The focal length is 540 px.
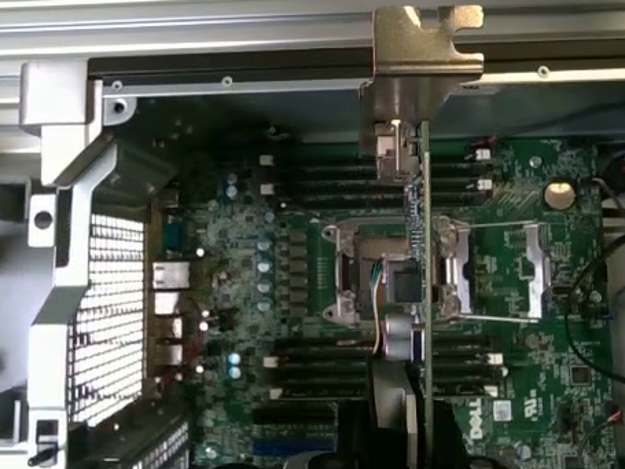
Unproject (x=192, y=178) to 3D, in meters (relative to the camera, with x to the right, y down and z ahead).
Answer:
(-0.086, -0.041, 0.394)

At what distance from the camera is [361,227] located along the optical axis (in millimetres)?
378

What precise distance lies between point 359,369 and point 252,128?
0.176 meters

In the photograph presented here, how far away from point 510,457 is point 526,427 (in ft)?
0.075

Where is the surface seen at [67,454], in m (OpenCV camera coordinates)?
(-0.103, 0.093, 0.238)

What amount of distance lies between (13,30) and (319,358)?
35.3cm

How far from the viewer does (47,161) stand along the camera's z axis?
24.7cm

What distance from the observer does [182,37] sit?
16.58 inches

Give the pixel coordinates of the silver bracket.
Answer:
[426, 43]

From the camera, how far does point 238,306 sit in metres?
0.385

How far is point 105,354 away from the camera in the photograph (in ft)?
0.981

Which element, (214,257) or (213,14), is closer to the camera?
(214,257)

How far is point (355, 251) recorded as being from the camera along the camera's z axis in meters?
0.376

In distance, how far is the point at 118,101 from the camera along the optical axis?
0.804ft

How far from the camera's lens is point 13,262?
41.8 cm

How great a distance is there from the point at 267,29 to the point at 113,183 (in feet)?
0.655

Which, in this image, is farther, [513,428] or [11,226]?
[11,226]
